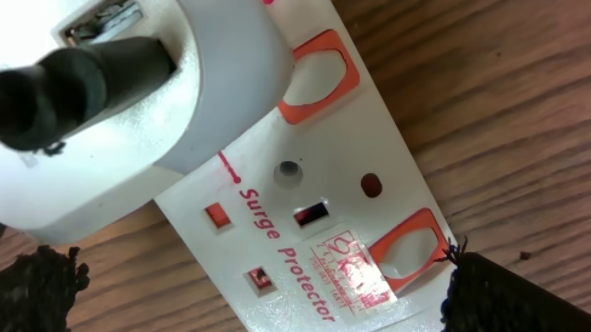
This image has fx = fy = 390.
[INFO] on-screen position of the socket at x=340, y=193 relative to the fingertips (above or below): Above.
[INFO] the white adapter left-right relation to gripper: Left.
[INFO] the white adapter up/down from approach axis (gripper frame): 0.064 m up.
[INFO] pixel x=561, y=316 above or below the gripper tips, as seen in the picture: Below.
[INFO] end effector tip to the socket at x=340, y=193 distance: 0.028 m.
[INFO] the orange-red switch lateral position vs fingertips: 0.040 m right.
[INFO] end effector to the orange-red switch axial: 0.010 m.
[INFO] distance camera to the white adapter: 0.057 m.
